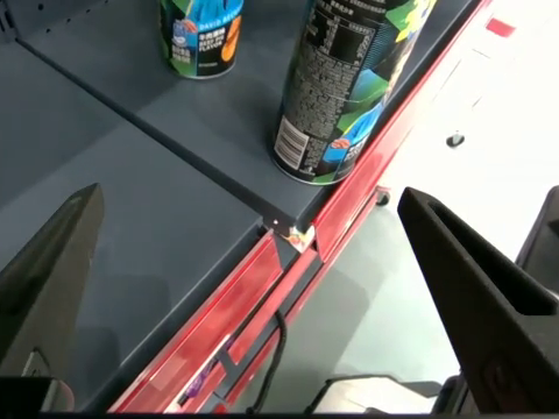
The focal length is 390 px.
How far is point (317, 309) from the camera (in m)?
1.178
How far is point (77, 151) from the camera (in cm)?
28.5
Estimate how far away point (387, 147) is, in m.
0.339
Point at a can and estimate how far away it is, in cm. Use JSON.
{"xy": [356, 41], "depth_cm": 19.8}
